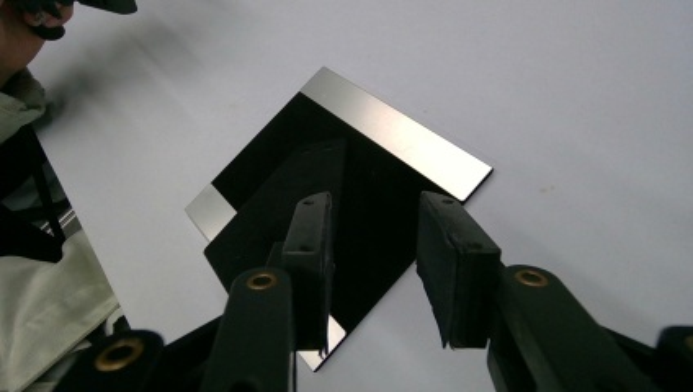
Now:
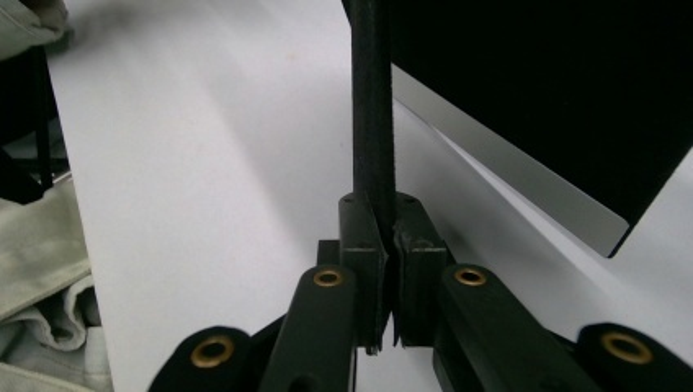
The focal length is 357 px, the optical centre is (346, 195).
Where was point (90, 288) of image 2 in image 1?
[122, 317]
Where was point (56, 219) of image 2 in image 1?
[80, 269]
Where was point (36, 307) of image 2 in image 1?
[87, 340]
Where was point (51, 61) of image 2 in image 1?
[40, 133]
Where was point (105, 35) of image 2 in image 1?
[77, 104]
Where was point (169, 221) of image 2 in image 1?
[168, 257]
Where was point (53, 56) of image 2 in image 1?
[41, 129]
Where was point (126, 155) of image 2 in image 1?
[123, 210]
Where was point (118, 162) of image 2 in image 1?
[118, 217]
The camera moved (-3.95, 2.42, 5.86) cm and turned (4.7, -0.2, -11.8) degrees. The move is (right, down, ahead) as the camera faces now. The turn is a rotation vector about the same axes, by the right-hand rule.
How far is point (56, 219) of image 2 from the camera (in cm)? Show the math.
Match in image 1: (80, 269)
Lens distortion: small
With the camera's turn undone = (80, 269) rotated by (-4.7, 0.2, 11.8) degrees = (66, 243)
Disparity in y = 243 - 219 = 24 px
Pixels from centre = 243 - 195 = 48 px
Depth = (focal length * move down - pixels from centre * move ahead) / disparity = (357 * 2.42 - 48 * 5.86) / 24 = (863.94 - 281.28) / 24 = 582.66 / 24 = 24.3 cm
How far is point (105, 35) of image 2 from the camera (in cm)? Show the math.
Match in image 1: (77, 104)
Lens distortion: small
With the camera's turn undone = (77, 104) rotated by (-4.7, 0.2, 11.8) degrees = (106, 83)
Disparity in y = 83 - 35 = 48 px
Pixels from centre = 83 - 195 = -112 px
Depth = (focal length * move down - pixels from centre * move ahead) / disparity = (357 * 2.42 - (-112) * 5.86) / 48 = (863.94 - (-656.32)) / 48 = 1520.26 / 48 = 31.7 cm
